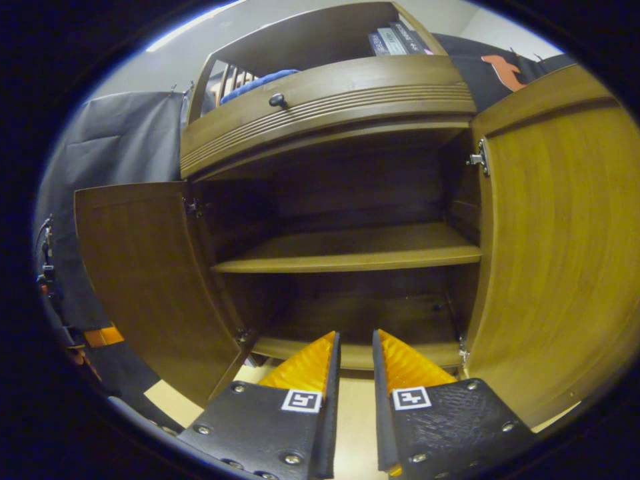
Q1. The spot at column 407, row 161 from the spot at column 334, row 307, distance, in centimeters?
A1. 53.4

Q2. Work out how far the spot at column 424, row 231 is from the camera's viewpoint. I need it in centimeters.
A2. 40.8

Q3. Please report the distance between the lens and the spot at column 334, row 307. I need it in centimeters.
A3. 64.8

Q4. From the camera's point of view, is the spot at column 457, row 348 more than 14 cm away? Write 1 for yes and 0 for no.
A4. 1

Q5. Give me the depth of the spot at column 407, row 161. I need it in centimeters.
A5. 48.1

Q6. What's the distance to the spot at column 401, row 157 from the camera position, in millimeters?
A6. 482

